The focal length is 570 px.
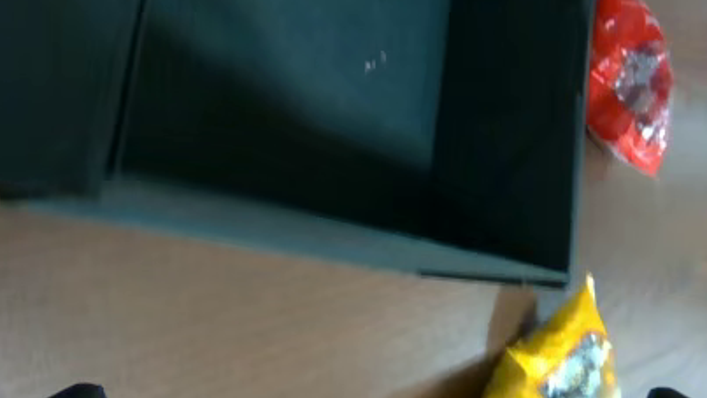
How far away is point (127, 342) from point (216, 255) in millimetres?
41

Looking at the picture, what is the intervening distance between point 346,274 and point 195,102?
9.6 centimetres

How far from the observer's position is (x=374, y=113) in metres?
0.258

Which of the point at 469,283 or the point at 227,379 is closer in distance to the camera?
the point at 227,379

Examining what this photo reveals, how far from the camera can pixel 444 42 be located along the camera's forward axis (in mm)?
294

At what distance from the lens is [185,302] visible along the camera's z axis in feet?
0.638

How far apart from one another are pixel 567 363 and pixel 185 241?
243mm

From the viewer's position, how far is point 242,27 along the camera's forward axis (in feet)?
0.689

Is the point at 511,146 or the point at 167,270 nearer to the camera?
the point at 167,270

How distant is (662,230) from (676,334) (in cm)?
11.4

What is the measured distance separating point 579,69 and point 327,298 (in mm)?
142

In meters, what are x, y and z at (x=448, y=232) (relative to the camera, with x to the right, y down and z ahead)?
(0.045, 0.016, 0.269)

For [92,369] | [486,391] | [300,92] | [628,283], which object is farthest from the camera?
[628,283]

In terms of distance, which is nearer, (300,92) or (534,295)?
(300,92)

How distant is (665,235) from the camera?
523 mm

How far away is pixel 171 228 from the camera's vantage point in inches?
7.36

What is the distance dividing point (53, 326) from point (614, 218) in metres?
0.405

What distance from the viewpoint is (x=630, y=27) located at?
38.4cm

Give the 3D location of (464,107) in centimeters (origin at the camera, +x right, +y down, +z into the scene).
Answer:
(5.4, -4.4, 27.6)

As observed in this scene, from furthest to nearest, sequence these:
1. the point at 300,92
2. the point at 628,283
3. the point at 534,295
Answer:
the point at 628,283, the point at 534,295, the point at 300,92

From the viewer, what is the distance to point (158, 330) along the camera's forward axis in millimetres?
188

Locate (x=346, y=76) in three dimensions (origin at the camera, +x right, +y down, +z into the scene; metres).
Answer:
(-0.003, -0.052, 0.246)

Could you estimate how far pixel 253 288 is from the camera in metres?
0.214
